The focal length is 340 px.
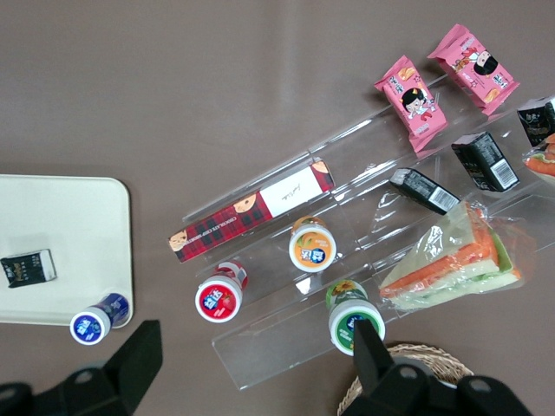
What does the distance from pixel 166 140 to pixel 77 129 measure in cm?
15.4

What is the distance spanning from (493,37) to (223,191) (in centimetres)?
48.6

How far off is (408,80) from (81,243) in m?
0.59

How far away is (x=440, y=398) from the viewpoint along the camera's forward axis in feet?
0.30

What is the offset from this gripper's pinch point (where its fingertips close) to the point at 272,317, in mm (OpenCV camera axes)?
(-5, 134, 418)

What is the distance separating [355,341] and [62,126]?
611 millimetres

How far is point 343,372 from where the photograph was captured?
1.930ft

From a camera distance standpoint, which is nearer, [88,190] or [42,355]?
[88,190]

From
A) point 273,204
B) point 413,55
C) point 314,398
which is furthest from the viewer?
point 314,398

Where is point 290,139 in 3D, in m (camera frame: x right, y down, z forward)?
(0.014, -0.111, 0.541)

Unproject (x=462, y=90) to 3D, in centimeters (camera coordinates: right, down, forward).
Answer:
(28.0, -18.2, 51.2)

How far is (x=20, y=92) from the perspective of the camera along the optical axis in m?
0.55

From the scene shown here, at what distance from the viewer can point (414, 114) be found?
0.46 m

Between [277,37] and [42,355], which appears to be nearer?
[277,37]

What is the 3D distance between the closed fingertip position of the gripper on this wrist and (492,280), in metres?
0.25

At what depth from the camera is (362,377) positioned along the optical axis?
123 mm

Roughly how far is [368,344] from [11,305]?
2.365 ft

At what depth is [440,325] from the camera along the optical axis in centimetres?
57.0

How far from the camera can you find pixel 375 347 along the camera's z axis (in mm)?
113

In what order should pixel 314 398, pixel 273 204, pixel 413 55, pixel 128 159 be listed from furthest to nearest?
pixel 314 398
pixel 128 159
pixel 413 55
pixel 273 204

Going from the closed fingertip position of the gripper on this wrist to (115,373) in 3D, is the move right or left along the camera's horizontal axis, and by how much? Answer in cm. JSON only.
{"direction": "left", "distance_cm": 4.3}

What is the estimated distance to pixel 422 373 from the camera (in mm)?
96

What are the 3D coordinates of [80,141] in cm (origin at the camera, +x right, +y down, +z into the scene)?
(-33.8, -11.2, 55.7)

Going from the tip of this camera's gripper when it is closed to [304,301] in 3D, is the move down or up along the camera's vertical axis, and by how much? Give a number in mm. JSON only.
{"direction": "down", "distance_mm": 105}

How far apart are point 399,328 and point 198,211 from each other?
0.40 m

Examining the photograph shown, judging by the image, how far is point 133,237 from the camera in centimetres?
57.4

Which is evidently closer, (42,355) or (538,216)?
(538,216)
